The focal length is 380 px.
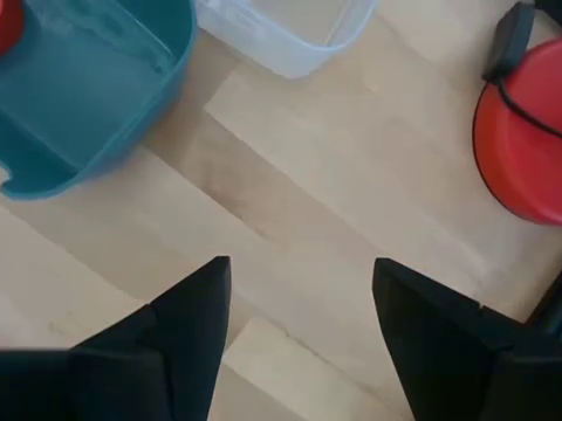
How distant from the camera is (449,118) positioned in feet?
1.011

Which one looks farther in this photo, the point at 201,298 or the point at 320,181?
the point at 320,181

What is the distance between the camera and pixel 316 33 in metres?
0.289

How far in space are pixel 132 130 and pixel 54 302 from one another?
0.142 m

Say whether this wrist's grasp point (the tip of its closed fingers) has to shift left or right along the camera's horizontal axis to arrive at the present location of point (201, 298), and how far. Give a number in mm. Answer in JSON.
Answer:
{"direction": "left", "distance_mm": 23}

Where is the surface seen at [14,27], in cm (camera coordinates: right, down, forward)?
(-17.9, -12.3, 24.7)

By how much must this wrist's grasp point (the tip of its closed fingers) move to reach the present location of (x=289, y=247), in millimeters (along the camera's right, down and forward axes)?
(-1, 10, 181)

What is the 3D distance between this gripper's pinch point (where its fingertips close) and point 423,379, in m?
0.041

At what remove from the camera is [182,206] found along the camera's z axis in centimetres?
27.7

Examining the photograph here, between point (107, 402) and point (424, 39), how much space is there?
333 mm

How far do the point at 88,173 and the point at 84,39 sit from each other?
12.0cm

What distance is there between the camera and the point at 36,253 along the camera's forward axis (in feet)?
0.862

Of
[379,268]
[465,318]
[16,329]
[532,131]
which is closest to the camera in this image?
[465,318]

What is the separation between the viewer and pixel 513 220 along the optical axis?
31.9cm

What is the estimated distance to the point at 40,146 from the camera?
25.8 centimetres

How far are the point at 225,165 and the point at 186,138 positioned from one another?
3.4 cm

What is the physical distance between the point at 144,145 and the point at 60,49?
3.47 inches

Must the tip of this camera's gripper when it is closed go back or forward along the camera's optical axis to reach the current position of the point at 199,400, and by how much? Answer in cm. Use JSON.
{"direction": "back", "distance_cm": 3.2}

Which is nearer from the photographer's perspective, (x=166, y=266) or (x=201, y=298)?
(x=201, y=298)

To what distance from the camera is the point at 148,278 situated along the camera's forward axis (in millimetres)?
275

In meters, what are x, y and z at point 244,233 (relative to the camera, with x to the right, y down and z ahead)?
(-0.028, 0.017, 0.285)

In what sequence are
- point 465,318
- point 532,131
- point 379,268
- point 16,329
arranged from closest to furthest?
point 465,318, point 379,268, point 16,329, point 532,131

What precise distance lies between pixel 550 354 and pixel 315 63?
0.787 ft

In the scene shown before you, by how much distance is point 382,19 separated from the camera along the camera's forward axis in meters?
0.297

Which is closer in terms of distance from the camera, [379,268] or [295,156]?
[379,268]

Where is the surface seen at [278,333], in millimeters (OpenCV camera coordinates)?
(-3, 94, 290)

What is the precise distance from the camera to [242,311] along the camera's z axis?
0.286 m
